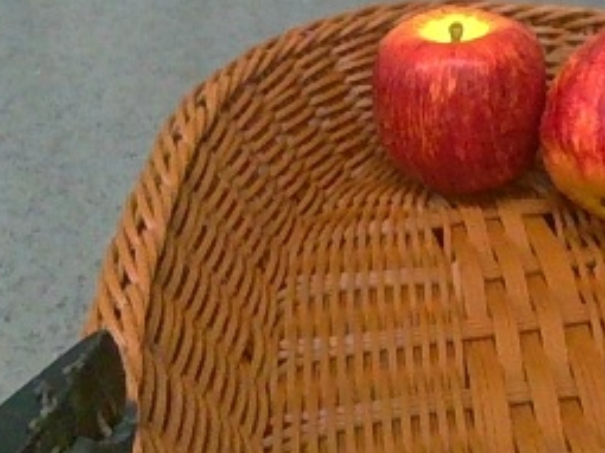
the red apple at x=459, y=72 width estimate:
6.3 cm
